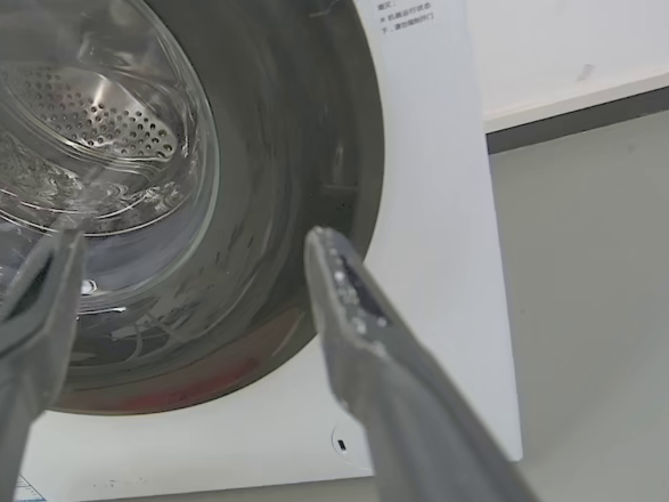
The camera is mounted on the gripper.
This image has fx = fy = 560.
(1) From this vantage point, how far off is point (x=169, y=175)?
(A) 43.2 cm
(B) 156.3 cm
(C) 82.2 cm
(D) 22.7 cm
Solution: A
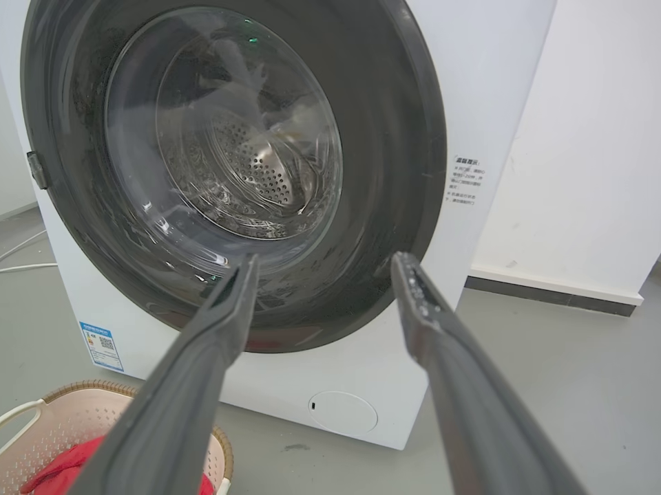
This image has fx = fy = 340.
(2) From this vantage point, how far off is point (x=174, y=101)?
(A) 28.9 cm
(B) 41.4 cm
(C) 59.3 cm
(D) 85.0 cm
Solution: B
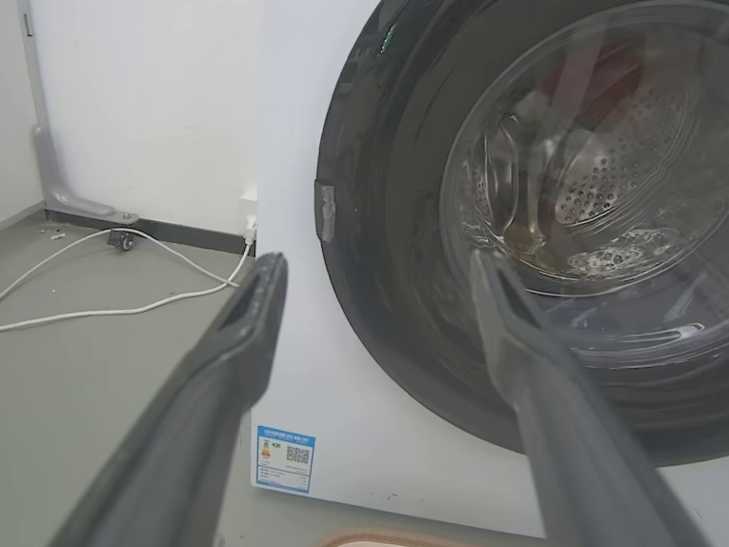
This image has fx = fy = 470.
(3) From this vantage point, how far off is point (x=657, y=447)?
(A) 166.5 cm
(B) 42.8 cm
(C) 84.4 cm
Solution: B
